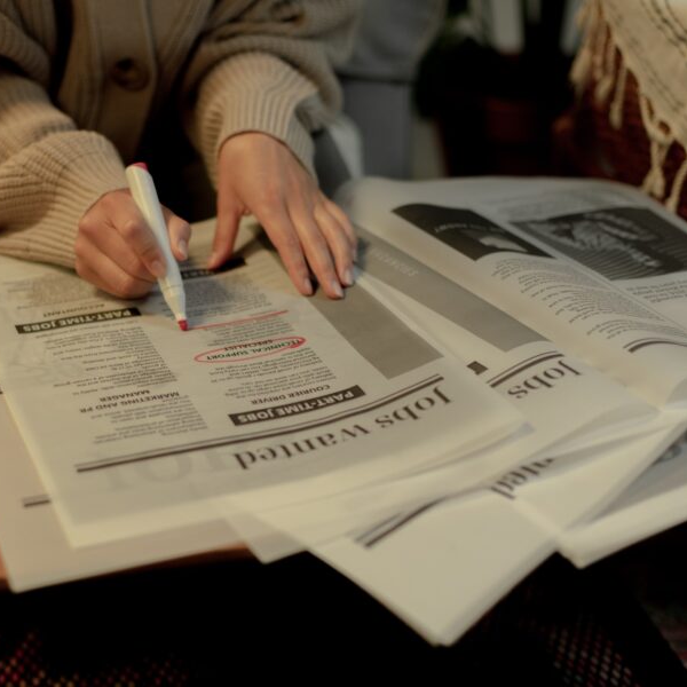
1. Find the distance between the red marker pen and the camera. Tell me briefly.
37.9in or so.
